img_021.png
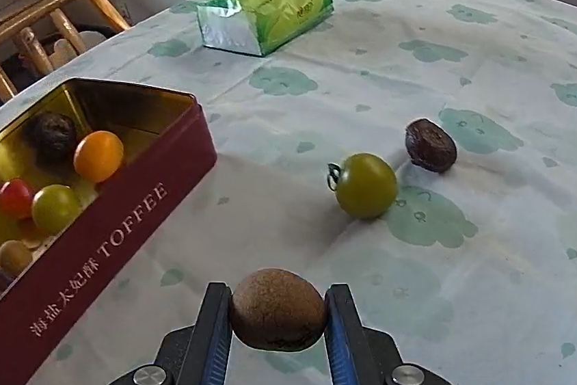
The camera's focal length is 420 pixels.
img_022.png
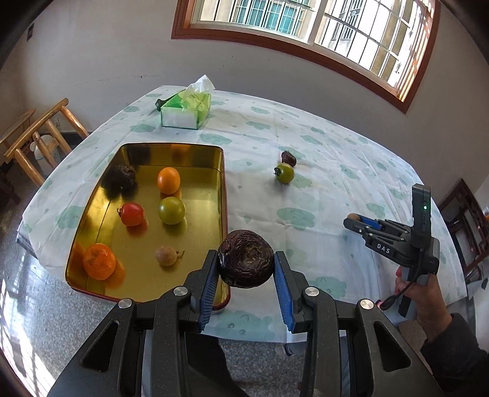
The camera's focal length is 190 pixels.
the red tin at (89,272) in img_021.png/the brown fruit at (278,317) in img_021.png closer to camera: the brown fruit
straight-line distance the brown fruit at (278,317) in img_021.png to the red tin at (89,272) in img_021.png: 15.7 cm
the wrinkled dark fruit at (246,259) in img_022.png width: 3.3 cm
